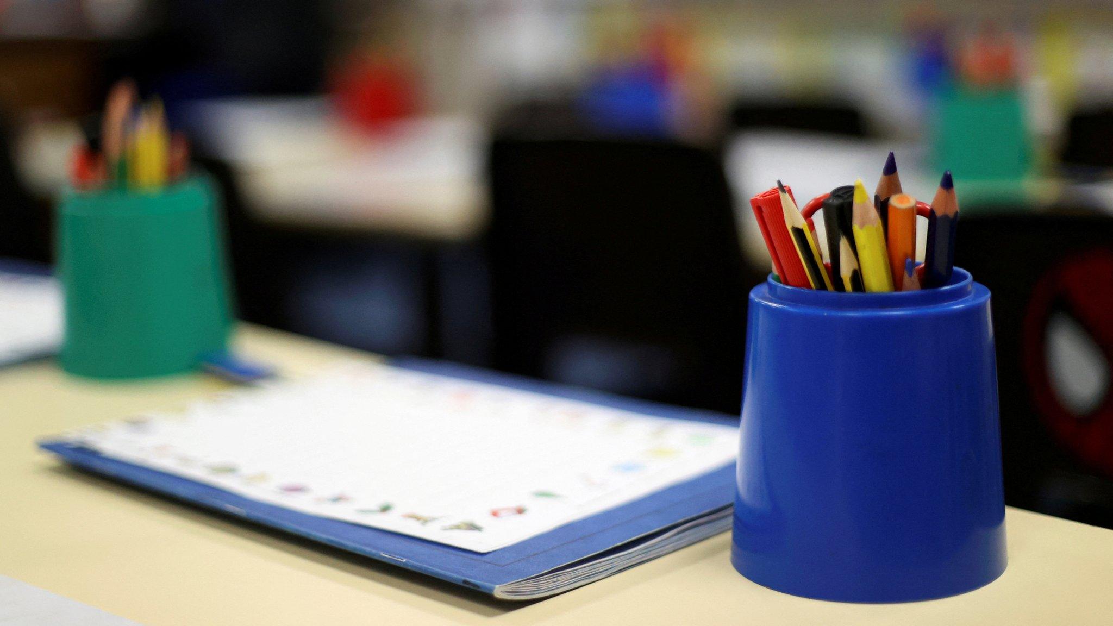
- Say the depth of the colored pencil at (940, 234). Answer in a sentence.
- The distance from the camera to the colored pencil at (940, 234) is 0.626 m.
- From the camera, how far is the blue pencil holder at (871, 444)? Answer in a sentence.
- The distance from the camera to the blue pencil holder at (871, 444) is 0.624 m.
- In this picture, how far from the camera is the yellow pencil at (870, 242)? Answer in a sentence.
- Measured from the camera, the yellow pencil at (870, 242) is 0.623 m away.
- Can you estimate how far the yellow pencil at (870, 242) is from the colored pencil at (940, 234)? Answer in a sentence.
- The vector from the colored pencil at (940, 234) to the yellow pencil at (870, 242) has a length of 0.025 m.
- Can you tell if the green pencil holder at (143, 281) is closer to the camera than the exercise book at (438, 473)? Write 1 for yes and 0 for no.
- 0
- Of the spot at pixel (181, 379) and the spot at pixel (933, 300), which is a longer way from the camera? Answer in a sentence.
- Of the spot at pixel (181, 379) and the spot at pixel (933, 300), the one farther from the camera is the spot at pixel (181, 379).
- Determine whether the spot at pixel (1034, 394) or the spot at pixel (929, 519) is closer to the camera. Answer in a sentence.
- The nearer to the camera, of the spot at pixel (1034, 394) and the spot at pixel (929, 519), is the spot at pixel (929, 519).
